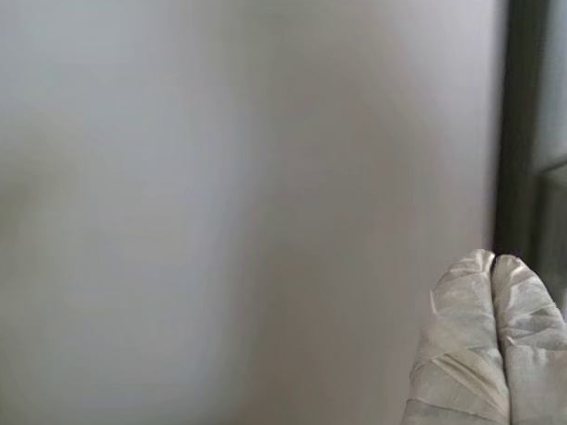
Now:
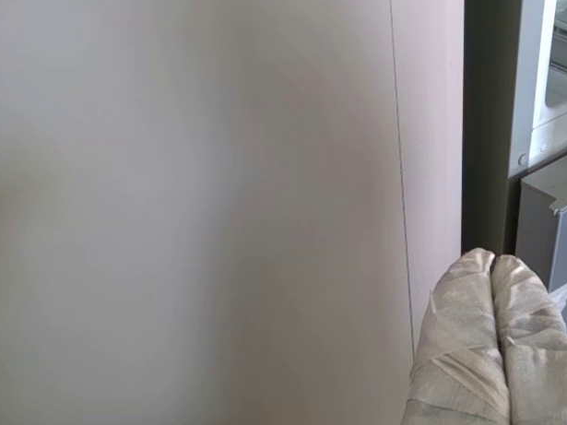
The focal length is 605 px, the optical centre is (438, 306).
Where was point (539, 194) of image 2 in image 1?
[565, 189]
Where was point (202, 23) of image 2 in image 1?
[251, 11]
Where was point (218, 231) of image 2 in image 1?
[257, 213]
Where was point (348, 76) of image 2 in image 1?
[386, 67]
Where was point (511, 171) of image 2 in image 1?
[537, 166]
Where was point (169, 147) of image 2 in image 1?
[215, 129]
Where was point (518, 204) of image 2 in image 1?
[545, 198]
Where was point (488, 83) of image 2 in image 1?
[519, 78]
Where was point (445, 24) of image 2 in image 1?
[480, 18]
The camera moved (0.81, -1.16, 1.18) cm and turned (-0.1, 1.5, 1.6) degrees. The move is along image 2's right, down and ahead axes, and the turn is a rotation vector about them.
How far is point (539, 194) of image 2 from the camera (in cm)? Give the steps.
Match in image 1: (565, 189)
Lens distortion: small
With the camera's turn undone = (565, 189) rotated by (0.1, -1.5, -1.6) degrees = (545, 185)
Disparity in y = 185 - 194 = -9 px, too small to triangulate
Estimated depth: about 54.1 cm
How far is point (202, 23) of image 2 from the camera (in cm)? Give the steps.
Match in image 1: (251, 11)
Lens distortion: small
With the camera's turn undone = (251, 11) rotated by (0.1, -1.5, -1.6) degrees = (225, 13)
Disparity in x = 225 - 202 = 23 px
Pixels from centre = 225 - 438 = -213 px
Depth = (focal length * move right - pixels from centre * move ahead) / disparity = (605 * 0.81 - (-213) * 1.18) / 23 = (490.05 - (-251.34)) / 23 = 741.39 / 23 = 32.2 cm
